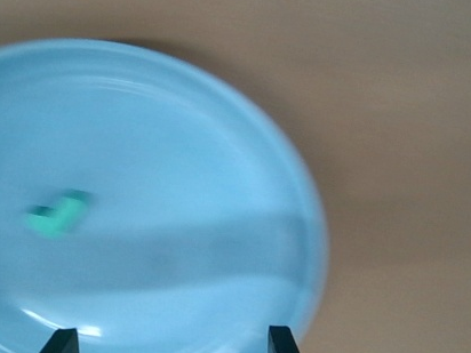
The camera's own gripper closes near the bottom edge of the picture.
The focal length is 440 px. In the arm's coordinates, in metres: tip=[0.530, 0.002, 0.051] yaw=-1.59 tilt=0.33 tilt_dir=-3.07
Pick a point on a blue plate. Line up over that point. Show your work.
Blue plate: at (210, 129)
Where the gripper would land: (177, 260)
Gap right in the picture: about 0.017 m
Gap up in the picture: about 0.067 m
Picture right, in the arm's axes = (cos(yaw), sin(yaw)) = (cos(-1.59), sin(-1.59)) = (-0.019, -1.000)
Picture up, in the arm's axes = (-sin(yaw), cos(yaw)) = (1.000, -0.019)
Move = gap right * picture right + gap up * picture up = 0.017 * (-0.019, -1.000) + 0.067 * (1.000, -0.019) = (0.067, -0.018) m
Target = tip + move = (0.530, 0.002) + (0.067, -0.018) = (0.597, -0.016) m
Length of the move = sqrt(0.067^2 + (-0.018)^2) = 0.069 m
Lined up already (within 0.02 m)? 0.069 >= 0.02, so no
